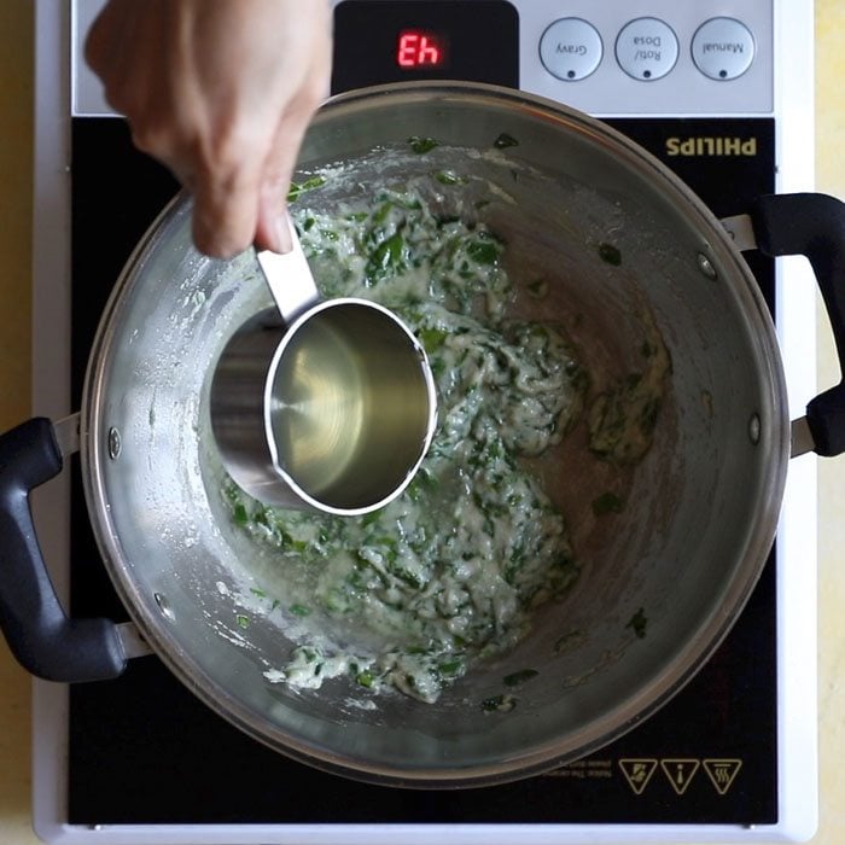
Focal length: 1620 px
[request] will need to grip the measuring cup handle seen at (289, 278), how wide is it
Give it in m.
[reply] 0.016 metres.
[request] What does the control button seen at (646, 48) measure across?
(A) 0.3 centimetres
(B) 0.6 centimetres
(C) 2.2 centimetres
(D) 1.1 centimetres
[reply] C
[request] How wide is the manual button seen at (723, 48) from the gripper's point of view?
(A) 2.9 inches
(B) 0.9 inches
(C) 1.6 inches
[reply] B
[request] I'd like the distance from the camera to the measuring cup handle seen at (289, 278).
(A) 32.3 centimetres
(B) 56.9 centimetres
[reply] B
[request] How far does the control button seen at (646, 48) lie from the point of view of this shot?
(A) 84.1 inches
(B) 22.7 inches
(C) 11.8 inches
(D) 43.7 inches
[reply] B
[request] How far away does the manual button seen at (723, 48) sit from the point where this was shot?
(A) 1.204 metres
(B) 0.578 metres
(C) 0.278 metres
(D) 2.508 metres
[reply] B
